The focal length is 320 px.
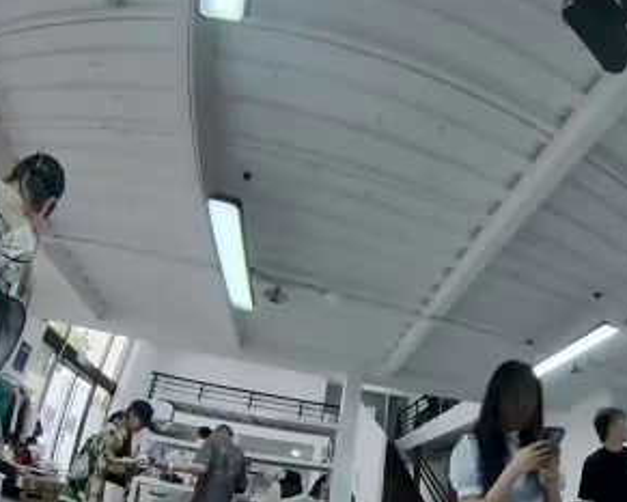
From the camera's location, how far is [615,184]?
1566mm

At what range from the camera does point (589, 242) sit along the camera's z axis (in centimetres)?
190.7

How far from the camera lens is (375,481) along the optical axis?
4.872 meters

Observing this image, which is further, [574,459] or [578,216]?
[574,459]

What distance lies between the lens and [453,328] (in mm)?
2959

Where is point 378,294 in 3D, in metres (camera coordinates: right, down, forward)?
(0.595, 0.392, 3.062)

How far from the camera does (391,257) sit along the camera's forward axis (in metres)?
2.675

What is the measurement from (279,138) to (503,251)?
1.754 meters

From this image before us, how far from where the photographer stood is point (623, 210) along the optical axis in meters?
1.634

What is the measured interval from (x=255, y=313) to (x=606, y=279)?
3.577 meters

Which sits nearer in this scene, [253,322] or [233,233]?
[233,233]

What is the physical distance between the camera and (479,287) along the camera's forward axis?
2.608 m

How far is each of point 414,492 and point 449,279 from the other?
4.877m

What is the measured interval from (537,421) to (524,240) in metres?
1.660

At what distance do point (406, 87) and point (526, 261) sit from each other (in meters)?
1.593

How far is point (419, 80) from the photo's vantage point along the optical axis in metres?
1.679

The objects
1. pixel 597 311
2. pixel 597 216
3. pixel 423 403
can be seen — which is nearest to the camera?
pixel 597 216

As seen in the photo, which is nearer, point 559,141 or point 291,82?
point 559,141

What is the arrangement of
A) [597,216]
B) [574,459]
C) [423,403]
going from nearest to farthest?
[597,216] < [574,459] < [423,403]

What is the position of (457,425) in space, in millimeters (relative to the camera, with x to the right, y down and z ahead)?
(2189, 2707, 4241)

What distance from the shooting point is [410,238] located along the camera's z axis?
247.6 centimetres

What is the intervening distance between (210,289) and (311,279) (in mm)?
1138

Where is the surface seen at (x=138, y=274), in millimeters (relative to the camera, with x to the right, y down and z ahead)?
(-1856, 159, 3584)
